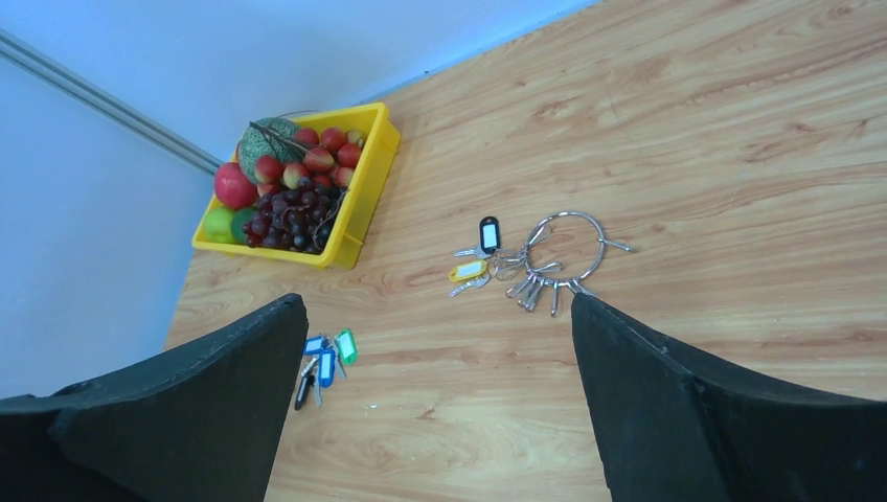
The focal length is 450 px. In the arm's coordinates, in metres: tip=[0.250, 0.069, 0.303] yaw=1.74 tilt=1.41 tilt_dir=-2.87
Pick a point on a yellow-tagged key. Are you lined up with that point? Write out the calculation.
Yellow-tagged key: pixel (470, 271)
Going straight down, the gripper lands at: (621, 416)
Offset right in the image ≈ -0.132 m
Offset up in the image ≈ 0.165 m
Image right, in the arm's axes = (cos(yaw), sin(yaw)) = (cos(1.74), sin(1.74)) = (-0.168, 0.986)
Image up, in the arm's axes = (-sin(yaw), cos(yaw)) = (-0.986, -0.168)
Move = offset right · image right + offset up · image up = -0.132 · (-0.168, 0.986) + 0.165 · (-0.986, -0.168) = (-0.141, -0.158) m
Target = tip + move = (0.250, 0.069) + (-0.141, -0.158) = (0.109, -0.089) m
Length of the move = √((-0.141)² + (-0.158)²) = 0.212 m
Lined up (within 0.02 m)? 0.212 ≥ 0.02, so no
